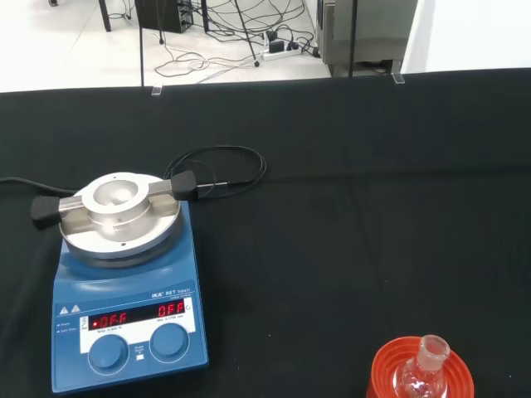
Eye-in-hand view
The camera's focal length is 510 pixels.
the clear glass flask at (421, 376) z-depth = 46.9 cm.
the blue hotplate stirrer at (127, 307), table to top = 11.8 cm.
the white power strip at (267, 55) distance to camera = 273.7 cm.
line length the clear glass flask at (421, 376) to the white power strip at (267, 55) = 245.9 cm.
